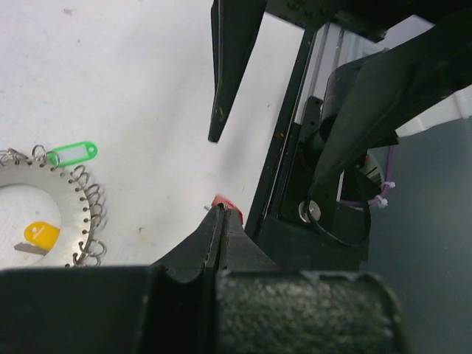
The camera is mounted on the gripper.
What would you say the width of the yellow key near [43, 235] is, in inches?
1.2 in
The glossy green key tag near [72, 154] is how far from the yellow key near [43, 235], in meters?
0.090 m
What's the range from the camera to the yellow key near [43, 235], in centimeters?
27.6 cm
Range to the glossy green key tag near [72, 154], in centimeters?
31.4 cm
